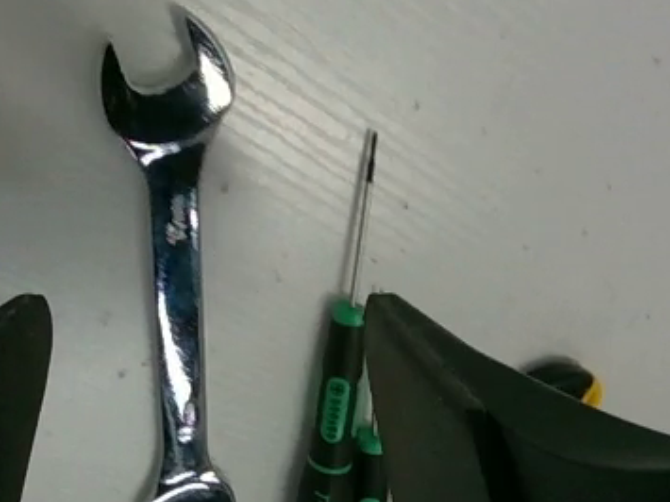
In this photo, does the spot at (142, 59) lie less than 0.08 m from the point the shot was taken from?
no
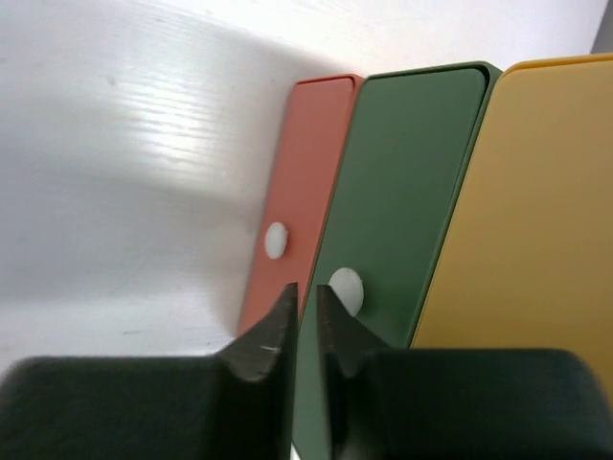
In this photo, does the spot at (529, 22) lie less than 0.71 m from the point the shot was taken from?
yes
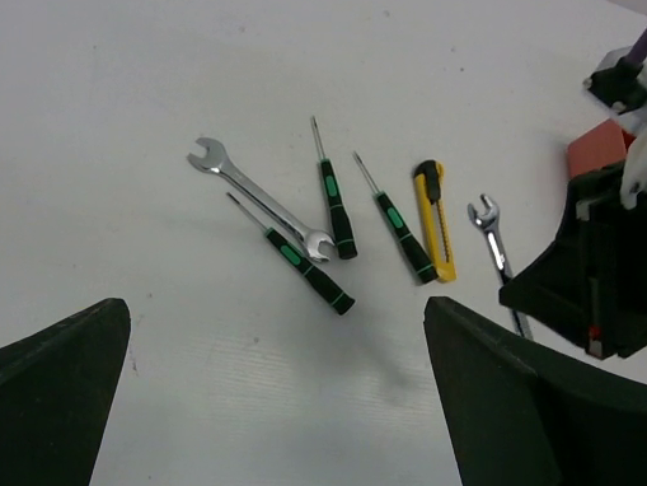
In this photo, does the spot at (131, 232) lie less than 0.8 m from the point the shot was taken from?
yes
